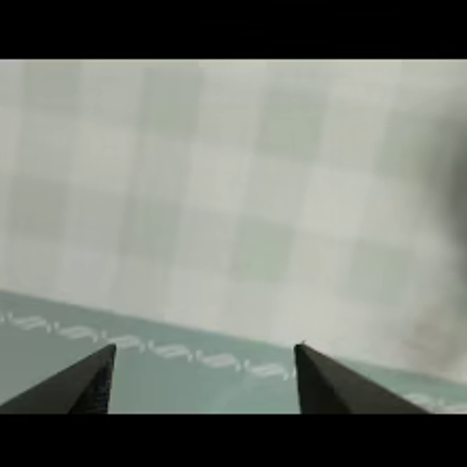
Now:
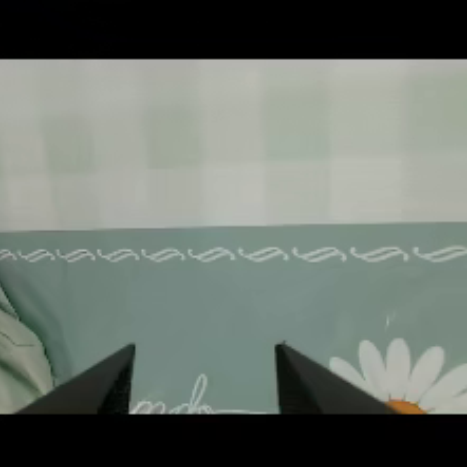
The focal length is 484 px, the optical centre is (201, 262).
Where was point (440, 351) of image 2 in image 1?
out of view
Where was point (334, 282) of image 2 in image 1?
hidden
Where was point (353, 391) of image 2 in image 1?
on the gripper
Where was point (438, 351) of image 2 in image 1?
out of view
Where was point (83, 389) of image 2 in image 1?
on the gripper
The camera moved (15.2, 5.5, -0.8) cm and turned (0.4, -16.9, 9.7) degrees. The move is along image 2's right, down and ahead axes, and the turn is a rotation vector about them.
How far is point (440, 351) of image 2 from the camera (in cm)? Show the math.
Same point in image 1: out of view, so can't triangulate
Depth by eye ≈ 29.7 cm
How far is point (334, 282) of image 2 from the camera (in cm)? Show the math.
Same point in image 1: hidden, so can't triangulate
Depth by eye ≈ 30.5 cm
